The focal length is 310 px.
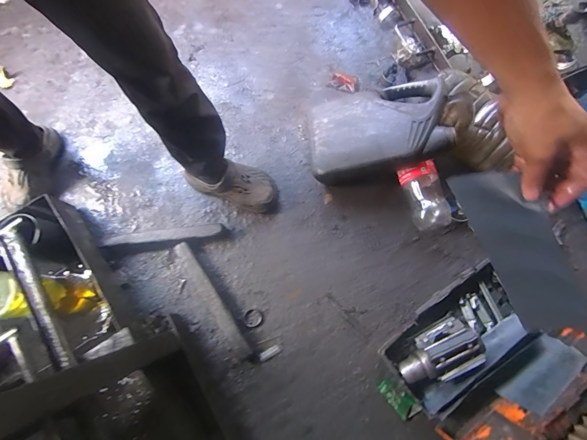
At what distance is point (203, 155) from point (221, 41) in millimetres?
534

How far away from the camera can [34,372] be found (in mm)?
565

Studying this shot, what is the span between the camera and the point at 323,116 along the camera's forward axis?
792mm

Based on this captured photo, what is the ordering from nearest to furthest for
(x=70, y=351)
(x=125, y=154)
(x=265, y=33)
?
1. (x=70, y=351)
2. (x=125, y=154)
3. (x=265, y=33)

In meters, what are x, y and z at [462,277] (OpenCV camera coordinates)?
(0.390, 0.133, 0.711)

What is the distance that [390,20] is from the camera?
3.360ft

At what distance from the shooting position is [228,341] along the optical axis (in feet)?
2.482

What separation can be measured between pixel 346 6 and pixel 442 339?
1055 millimetres

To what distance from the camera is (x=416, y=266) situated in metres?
0.792

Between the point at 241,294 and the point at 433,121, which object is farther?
the point at 241,294

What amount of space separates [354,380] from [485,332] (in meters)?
0.322

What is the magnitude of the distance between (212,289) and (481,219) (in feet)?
1.988

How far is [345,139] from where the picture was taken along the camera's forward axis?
0.760 m

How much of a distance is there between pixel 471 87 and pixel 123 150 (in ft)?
3.157

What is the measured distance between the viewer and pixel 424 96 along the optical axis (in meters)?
0.746

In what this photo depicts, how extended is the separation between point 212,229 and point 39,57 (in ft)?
2.846

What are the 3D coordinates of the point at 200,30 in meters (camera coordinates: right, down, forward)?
(-0.307, -0.627, 1.027)

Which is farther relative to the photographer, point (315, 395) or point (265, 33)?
point (265, 33)

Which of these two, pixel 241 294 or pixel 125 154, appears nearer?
pixel 241 294

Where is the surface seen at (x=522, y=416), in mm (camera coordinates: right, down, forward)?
(421, 362, 565)

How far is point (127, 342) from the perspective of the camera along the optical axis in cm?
62.0

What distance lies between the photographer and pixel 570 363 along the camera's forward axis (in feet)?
1.941

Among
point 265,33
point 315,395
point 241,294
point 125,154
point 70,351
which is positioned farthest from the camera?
point 265,33
